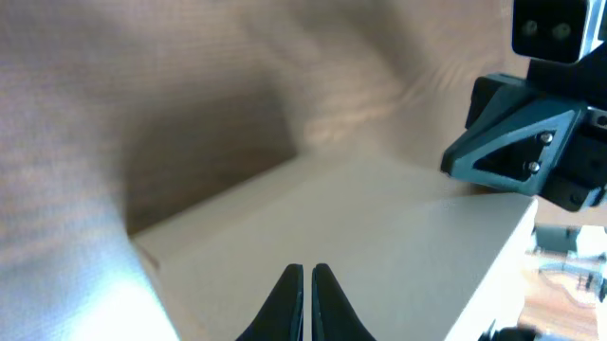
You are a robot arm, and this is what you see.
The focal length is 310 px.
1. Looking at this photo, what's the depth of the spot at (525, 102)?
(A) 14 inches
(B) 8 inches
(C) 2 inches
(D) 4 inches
B
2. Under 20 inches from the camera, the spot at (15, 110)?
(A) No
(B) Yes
B
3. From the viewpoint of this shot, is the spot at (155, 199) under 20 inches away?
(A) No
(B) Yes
B
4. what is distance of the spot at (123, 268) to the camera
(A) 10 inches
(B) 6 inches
A
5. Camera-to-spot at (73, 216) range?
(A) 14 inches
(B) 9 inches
B
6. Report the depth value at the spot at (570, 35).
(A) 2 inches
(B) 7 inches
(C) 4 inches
B
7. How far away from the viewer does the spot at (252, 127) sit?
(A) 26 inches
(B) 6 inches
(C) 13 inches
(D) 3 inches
C
